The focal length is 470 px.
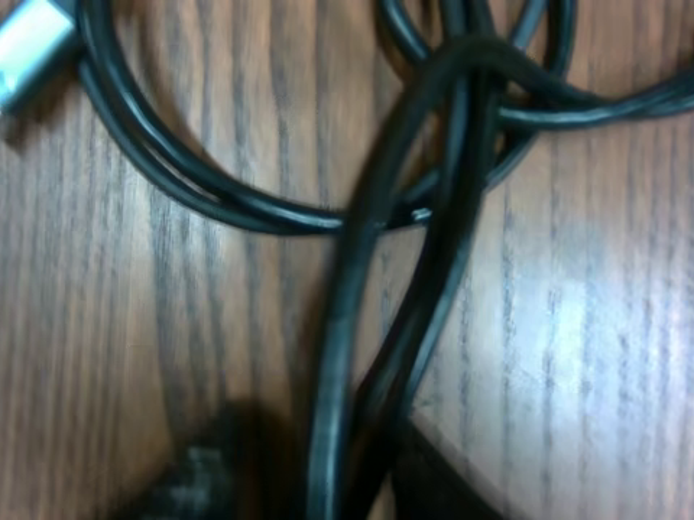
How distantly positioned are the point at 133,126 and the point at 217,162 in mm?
17

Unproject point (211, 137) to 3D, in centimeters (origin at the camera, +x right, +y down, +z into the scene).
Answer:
(-2.8, -2.5, 9.4)

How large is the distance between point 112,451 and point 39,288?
37mm

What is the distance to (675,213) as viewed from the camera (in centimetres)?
10.4

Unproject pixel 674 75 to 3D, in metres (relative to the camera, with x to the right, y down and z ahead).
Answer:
(0.068, -0.038, 0.101)

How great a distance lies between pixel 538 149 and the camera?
0.331ft

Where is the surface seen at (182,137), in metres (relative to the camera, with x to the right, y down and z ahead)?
(-0.033, -0.025, 0.093)

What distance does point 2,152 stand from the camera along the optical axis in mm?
89

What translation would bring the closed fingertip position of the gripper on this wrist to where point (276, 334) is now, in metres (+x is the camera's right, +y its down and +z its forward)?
(-0.008, -0.019, 0.001)

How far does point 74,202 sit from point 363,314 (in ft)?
0.207

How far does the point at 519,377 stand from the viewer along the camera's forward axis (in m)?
0.102

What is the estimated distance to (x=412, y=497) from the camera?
0.065 meters

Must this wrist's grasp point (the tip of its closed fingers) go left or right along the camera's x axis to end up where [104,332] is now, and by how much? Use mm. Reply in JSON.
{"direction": "left", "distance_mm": 43}

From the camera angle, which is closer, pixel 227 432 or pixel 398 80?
pixel 227 432

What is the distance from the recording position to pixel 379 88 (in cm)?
9.7

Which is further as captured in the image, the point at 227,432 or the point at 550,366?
the point at 550,366

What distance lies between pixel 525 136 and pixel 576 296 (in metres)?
0.036

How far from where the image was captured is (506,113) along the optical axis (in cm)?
9.1

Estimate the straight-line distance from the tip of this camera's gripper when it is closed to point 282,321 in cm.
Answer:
2.2

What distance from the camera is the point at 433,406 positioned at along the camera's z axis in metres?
0.100

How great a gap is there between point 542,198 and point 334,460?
0.223 feet

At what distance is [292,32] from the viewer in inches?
3.74

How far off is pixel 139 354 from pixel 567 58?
0.107 meters

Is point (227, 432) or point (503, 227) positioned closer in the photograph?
point (227, 432)
